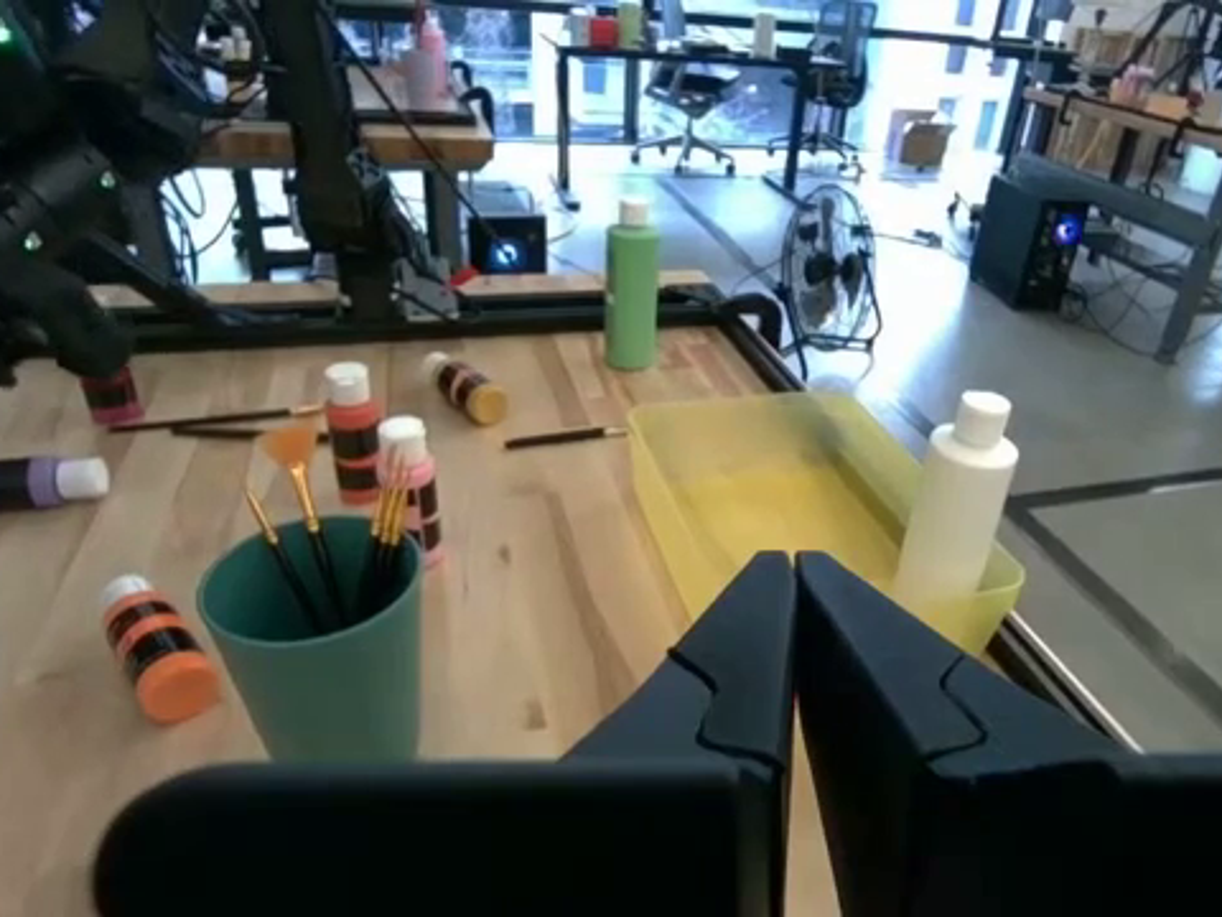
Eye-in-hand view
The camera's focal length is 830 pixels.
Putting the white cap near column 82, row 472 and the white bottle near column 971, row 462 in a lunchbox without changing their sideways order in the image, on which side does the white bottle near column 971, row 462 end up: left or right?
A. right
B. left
A
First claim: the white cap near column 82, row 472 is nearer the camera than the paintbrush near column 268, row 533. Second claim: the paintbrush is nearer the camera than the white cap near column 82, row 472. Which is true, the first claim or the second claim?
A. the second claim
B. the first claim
A
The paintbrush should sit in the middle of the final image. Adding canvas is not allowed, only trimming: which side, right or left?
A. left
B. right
B
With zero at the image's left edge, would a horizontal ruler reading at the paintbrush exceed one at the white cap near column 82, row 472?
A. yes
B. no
A
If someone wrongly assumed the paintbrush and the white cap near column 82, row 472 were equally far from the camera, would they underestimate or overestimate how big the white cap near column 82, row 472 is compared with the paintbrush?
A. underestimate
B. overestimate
A
